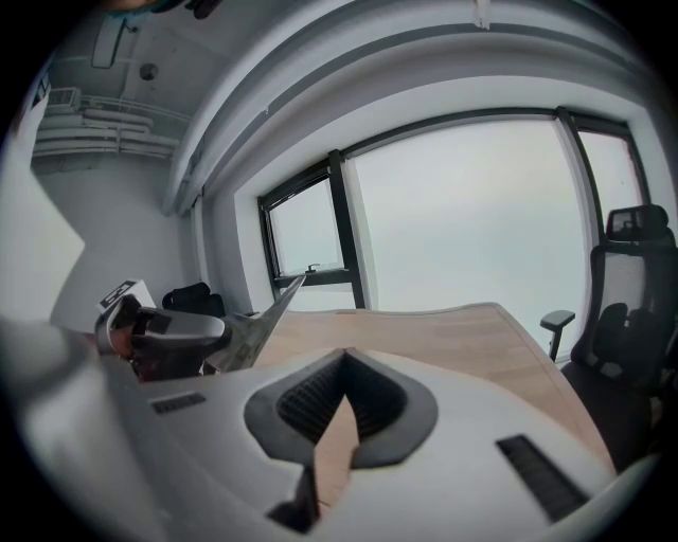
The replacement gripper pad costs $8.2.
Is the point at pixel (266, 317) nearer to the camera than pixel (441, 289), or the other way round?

The point at pixel (266, 317) sits closer.

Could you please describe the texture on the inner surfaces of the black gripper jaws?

The inner surfaces have a fine, grid-like textured pattern.

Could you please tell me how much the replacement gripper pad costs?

It costs $8.2.

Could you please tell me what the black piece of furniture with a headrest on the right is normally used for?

It is normally used for sitting on, such as when working at a desk.

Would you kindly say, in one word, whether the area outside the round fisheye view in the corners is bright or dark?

Dark

